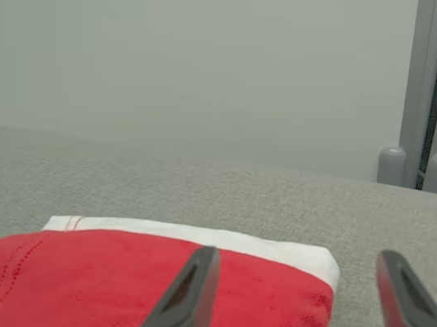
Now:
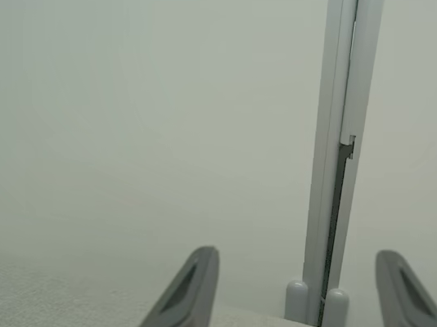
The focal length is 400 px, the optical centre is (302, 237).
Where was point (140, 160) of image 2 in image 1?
[195, 9]
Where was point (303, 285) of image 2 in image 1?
[399, 152]
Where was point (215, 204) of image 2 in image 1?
[290, 58]
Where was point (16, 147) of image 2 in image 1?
[55, 13]
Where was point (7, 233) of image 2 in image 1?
[67, 119]
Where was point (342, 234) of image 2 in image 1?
out of view
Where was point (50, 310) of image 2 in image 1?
[126, 187]
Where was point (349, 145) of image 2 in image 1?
out of view
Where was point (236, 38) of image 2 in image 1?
out of view
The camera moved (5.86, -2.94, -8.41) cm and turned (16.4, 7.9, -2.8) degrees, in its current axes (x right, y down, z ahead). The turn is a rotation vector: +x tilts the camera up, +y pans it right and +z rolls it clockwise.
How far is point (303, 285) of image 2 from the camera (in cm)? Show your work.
Match in image 1: (399, 152)
Lens distortion: small
Corrected for the turn = (399, 152) rotated by (-16.4, -7.9, 2.8) degrees = (342, 272)
Disparity in x = 342 - 303 = 39 px
Pixels from centre = 342 - 302 = 40 px
Depth = (focal length * move right - pixels from centre * move ahead) / disparity = (400 * 5.86 - 40 * (-8.41)) / 39 = (2344 - (-336.4)) / 39 = 2680.4 / 39 = 68.7 cm
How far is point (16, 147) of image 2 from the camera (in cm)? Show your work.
Match in image 1: (55, 13)
Lens distortion: too large to triangulate
Depth by eye: about 74.6 cm
